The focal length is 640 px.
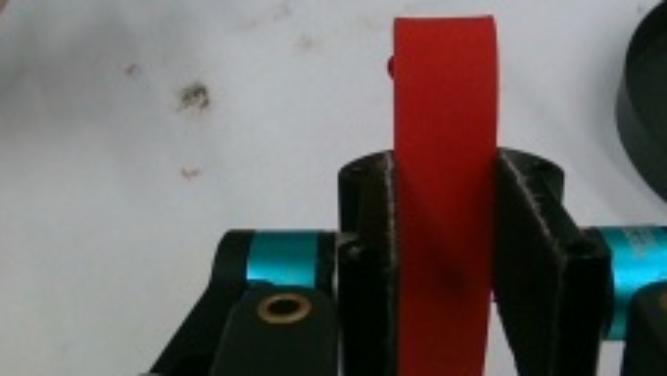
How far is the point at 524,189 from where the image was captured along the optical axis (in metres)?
0.091

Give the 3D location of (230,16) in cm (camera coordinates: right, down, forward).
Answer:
(-6.5, -11.1, 41.7)

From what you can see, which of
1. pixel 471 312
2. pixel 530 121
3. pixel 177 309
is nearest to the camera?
pixel 471 312

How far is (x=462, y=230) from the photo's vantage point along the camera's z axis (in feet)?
0.364

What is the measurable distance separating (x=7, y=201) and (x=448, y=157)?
1.054ft

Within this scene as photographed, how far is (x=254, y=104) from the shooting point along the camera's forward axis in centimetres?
37.0

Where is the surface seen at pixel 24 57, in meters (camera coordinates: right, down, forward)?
(-0.200, -0.085, 0.428)

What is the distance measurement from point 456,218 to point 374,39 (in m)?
0.288

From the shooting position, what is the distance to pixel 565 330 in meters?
0.078

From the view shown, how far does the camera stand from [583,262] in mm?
75

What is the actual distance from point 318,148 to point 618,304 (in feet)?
0.889

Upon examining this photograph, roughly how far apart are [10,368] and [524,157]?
0.280 meters

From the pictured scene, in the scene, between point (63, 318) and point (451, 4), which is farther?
point (451, 4)

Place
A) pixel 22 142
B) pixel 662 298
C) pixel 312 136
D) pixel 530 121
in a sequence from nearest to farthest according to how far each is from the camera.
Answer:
1. pixel 662 298
2. pixel 530 121
3. pixel 312 136
4. pixel 22 142

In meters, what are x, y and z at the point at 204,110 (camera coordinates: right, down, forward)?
(-0.073, -0.045, 0.373)

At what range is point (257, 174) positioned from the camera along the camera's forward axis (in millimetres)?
339

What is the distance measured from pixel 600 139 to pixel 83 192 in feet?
0.898

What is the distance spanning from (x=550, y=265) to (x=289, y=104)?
11.67 inches

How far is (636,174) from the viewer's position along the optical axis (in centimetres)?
29.7

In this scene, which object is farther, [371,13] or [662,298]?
[371,13]

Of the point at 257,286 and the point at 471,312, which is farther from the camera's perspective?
the point at 471,312

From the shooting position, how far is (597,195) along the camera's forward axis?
0.295m

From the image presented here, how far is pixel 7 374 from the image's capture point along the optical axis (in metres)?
0.299
